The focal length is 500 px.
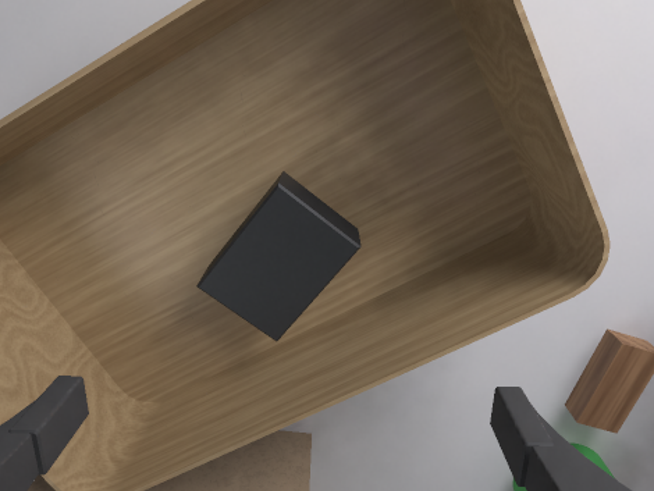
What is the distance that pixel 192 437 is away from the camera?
0.237 m

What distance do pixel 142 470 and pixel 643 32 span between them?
0.307m

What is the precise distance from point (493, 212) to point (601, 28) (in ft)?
0.315

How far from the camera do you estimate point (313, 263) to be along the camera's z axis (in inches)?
9.08

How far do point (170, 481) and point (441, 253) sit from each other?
0.598 ft

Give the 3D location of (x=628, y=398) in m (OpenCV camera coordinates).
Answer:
(0.166, 0.084, 0.275)

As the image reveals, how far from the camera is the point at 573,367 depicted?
0.286m

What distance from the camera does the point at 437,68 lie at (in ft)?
0.744

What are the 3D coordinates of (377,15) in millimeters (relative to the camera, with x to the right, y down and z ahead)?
(23, -103, 219)

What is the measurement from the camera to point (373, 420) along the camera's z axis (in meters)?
0.299

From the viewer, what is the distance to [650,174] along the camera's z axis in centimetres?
24.7

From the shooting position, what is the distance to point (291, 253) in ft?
0.751

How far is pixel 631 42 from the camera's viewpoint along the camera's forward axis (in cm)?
22.5
